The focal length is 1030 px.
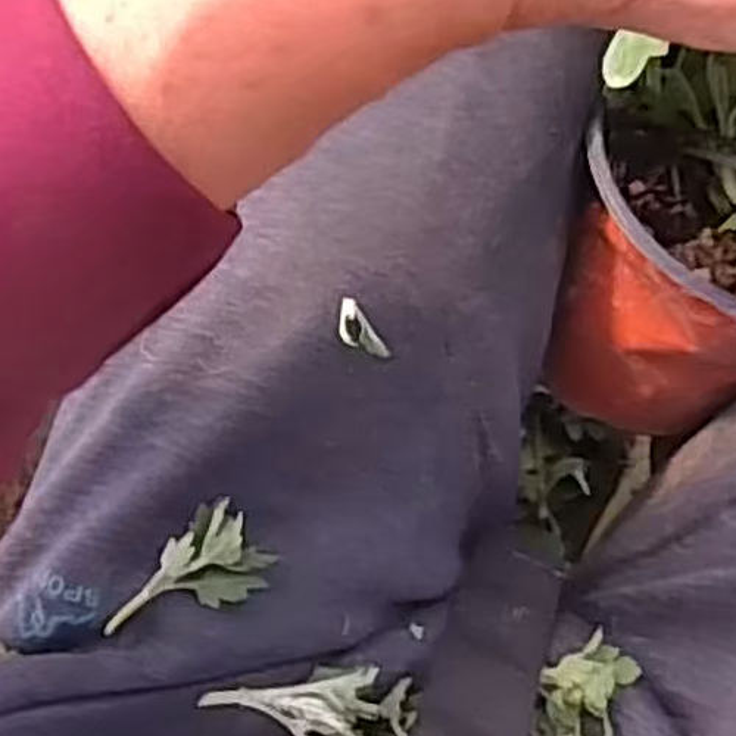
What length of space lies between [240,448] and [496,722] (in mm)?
109

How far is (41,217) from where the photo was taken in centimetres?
16.3

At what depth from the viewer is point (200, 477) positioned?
30.4 centimetres

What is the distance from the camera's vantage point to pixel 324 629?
1.043ft

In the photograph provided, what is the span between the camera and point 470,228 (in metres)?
0.300

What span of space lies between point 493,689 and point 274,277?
140 millimetres

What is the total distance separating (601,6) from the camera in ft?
0.533

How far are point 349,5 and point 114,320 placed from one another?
83 millimetres

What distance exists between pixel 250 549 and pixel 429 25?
18.9cm

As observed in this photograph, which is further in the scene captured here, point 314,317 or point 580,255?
point 580,255

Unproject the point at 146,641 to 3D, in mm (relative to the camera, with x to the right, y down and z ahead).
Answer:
(-67, 82, 312)

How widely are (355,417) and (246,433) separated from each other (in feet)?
0.108

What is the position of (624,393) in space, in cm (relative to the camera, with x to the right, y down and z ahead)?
(9.0, 0.8, 37.4)

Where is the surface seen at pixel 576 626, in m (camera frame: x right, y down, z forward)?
(0.068, 0.084, 0.354)

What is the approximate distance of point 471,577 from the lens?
0.354m

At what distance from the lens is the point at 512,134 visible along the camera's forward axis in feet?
0.973

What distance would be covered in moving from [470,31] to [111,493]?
201 millimetres

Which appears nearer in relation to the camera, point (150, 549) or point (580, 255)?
point (150, 549)

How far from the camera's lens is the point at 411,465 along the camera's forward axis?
1.054 ft

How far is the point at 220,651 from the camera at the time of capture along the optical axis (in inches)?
12.05
